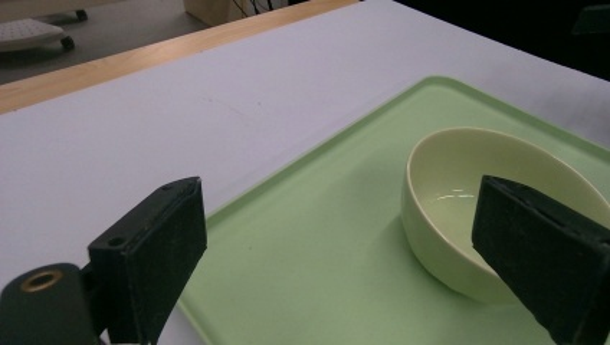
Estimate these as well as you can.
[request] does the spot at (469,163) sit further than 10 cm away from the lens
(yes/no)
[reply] yes
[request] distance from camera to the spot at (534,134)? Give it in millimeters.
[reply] It's roughly 329 mm from the lens.
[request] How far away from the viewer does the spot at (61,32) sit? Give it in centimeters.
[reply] Approximately 131.0 cm.
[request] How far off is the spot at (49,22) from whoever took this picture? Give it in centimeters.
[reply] It's roughly 153.4 cm from the lens.
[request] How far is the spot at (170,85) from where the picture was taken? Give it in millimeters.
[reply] Close to 341 mm.
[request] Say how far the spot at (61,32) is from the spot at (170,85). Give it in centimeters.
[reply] About 140.1 cm.
